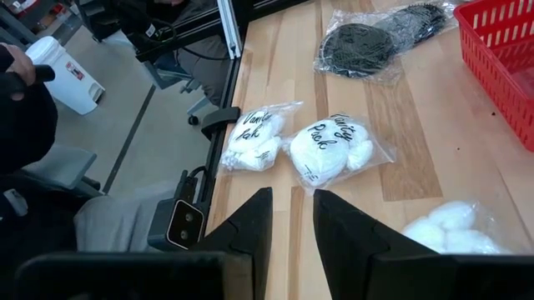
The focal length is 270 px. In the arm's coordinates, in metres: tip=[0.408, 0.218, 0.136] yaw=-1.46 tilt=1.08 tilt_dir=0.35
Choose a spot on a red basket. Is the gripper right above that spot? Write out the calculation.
Red basket: pixel (496, 21)
Spot straight below the gripper: (354, 278)
Offset right in the picture ≈ 0.181 m
Offset up in the picture ≈ 0.207 m
Picture right, in the arm's axes = (cos(yaw), sin(yaw)) = (cos(-1.46), sin(-1.46)) = (0.111, -0.994)
Picture up, in the arm's axes = (-sin(yaw), cos(yaw)) = (0.994, 0.111)
Move = offset right * picture right + offset up * picture up = 0.181 * (0.111, -0.994) + 0.207 * (0.994, 0.111) = (0.226, -0.157) m
Goal = tip + move = (0.408, 0.218) + (0.226, -0.157) = (0.634, 0.061) m
Distance to move = sqrt(0.226^2 + (-0.157)^2) = 0.275 m
Lined up (within 0.02 m)? 0.275 >= 0.02, so no
